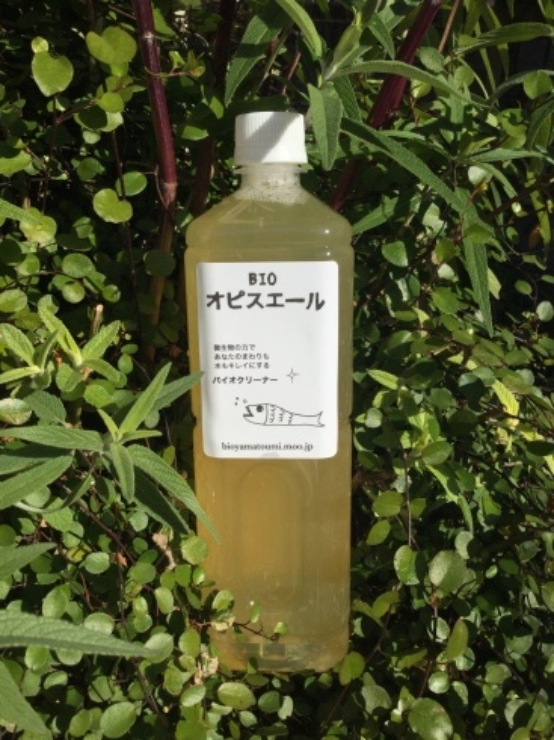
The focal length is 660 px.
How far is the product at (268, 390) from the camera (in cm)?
31.7
